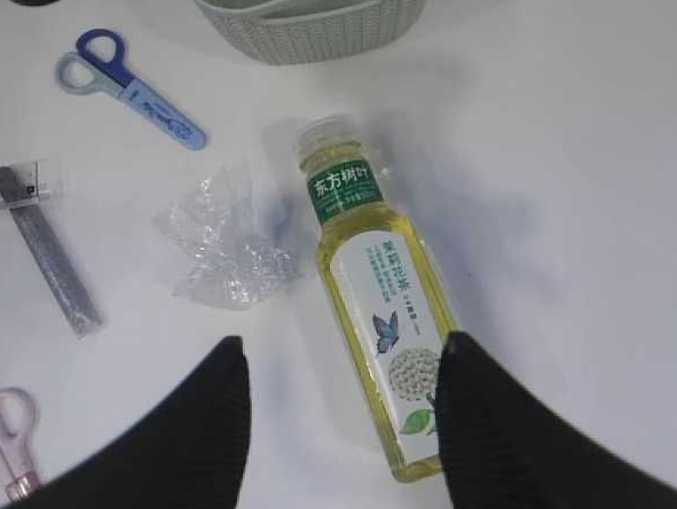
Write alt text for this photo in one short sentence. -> A bottle of yellow drink lies on a white surface between two dark gripper fingers, with scissors and crumpled clear plastic nearby.
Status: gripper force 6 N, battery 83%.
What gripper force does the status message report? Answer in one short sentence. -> The reported gripper force is 6 N.
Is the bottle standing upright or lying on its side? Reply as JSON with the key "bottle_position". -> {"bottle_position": "lying on its side"}
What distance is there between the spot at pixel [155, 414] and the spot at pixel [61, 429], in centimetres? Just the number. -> 32.7
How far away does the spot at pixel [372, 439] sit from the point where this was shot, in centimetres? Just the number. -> 34.8
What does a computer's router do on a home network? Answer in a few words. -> Directs traffic between devices and the internet.
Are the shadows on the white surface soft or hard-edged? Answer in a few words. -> Soft, with blurry edges.
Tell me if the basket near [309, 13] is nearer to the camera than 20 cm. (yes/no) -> No.
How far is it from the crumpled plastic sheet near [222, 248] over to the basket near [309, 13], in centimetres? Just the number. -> 15.7
